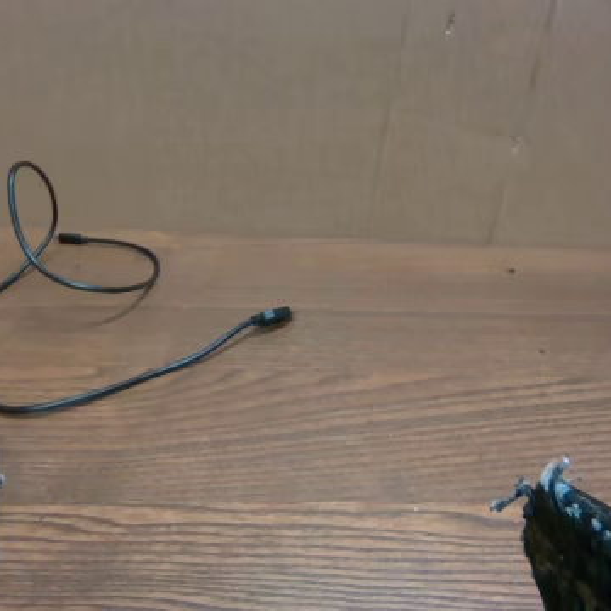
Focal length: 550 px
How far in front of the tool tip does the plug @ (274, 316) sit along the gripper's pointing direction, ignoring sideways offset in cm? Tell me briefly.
About 33.3 centimetres along the axis.
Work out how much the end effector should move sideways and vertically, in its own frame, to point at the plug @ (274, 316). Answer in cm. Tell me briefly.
Move the gripper 0.6 centimetres right and 13.5 centimetres down.
